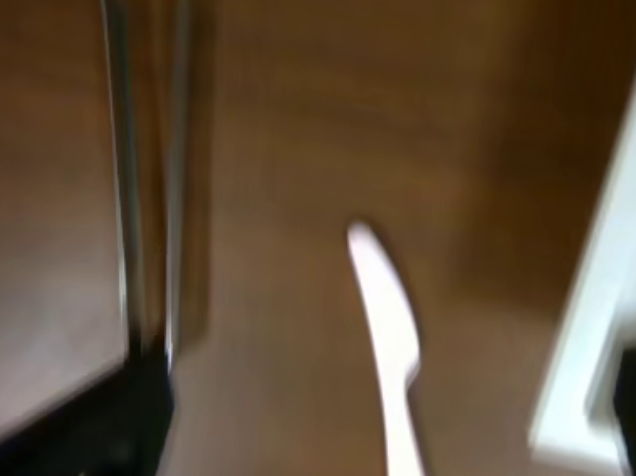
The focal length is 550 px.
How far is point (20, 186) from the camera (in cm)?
26.3
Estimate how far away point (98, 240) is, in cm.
26.6
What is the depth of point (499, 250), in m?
0.255
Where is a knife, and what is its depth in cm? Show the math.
Pixel: (390, 320)
Edges: (375, 354), (418, 347)
Size in pixels = sqrt((418 - 375)^2 + (354 - 347)^2) = 44 px
Actual size ≈ 2.2 cm
Depth = focal length * actual size / size in pixels = 550 * 2.2 / 44 = 27.5 cm
